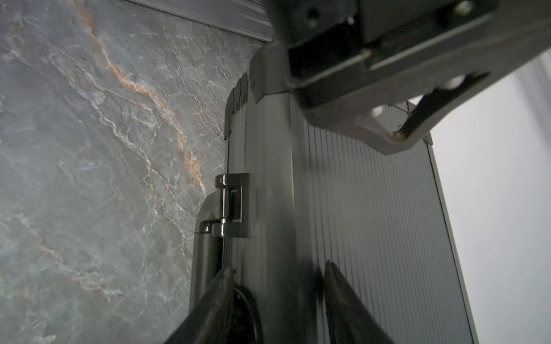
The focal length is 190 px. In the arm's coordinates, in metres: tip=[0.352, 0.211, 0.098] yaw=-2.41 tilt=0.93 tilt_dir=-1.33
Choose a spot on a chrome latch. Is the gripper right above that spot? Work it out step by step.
Chrome latch: at (234, 202)
Spot straight below the gripper: (277, 278)
Offset right in the image ≈ -0.017 m
Offset up in the image ≈ 0.035 m
Image right, in the arm's axes = (cos(yaw), sin(yaw)) = (cos(-2.41), sin(-2.41)) = (-0.744, -0.668)
Image up, in the arm's axes = (-sin(yaw), cos(yaw)) = (0.668, -0.744)
Move = offset right × image right + offset up × image up = -0.017 × (-0.744, -0.668) + 0.035 × (0.668, -0.744) = (0.036, -0.015) m
Target = tip + move = (0.352, 0.211) + (0.036, -0.015) = (0.388, 0.196) m
Distance to move = √(0.036² + (-0.015)²) = 0.039 m
Lined up (within 0.02 m)? 0.039 ≥ 0.02, so no
